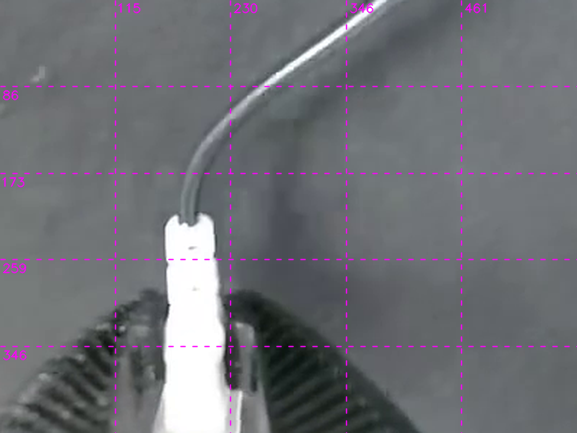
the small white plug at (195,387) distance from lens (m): 0.116
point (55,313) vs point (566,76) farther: point (55,313)
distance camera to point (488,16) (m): 0.113
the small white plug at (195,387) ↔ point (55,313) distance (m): 0.049
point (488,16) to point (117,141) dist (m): 0.070
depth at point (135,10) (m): 0.114
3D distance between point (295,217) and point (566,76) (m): 0.055
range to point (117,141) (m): 0.126
